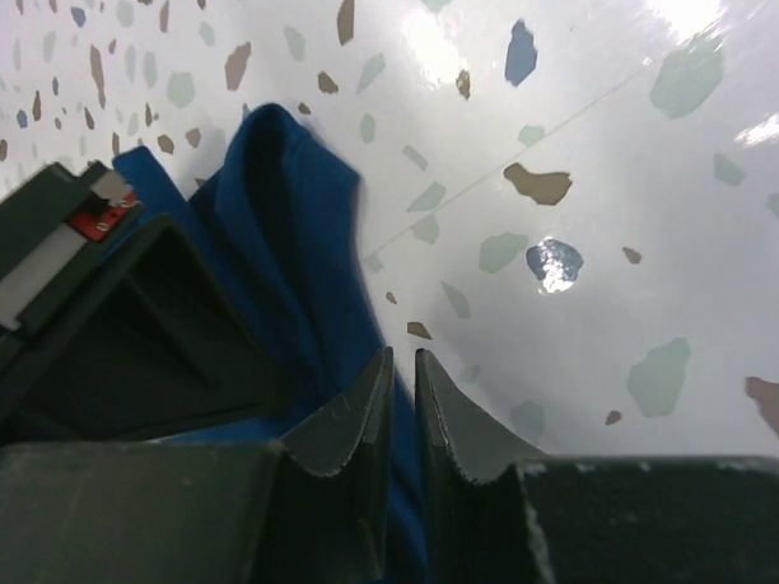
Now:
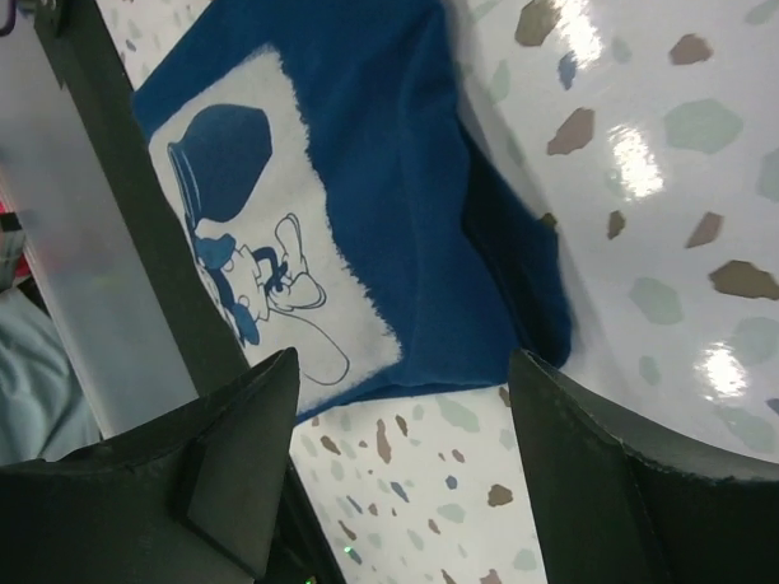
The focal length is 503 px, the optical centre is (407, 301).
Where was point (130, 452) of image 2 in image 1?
on the gripper
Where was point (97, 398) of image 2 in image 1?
out of view
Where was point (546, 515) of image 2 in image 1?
on the gripper
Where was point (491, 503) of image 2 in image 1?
out of view
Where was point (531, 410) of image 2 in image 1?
on the gripper
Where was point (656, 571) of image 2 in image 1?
on the gripper
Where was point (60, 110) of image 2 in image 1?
out of view
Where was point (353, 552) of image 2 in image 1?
out of view
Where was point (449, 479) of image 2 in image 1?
out of view
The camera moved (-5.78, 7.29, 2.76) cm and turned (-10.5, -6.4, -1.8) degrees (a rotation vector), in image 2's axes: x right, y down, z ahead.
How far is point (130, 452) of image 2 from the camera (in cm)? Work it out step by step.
Same point in image 1: it moves with the camera, so can't triangulate
Depth by eye ≈ 7.4 cm
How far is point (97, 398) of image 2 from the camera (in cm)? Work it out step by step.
Same point in image 1: out of view, so can't triangulate
Depth by eye ≈ 74.6 cm
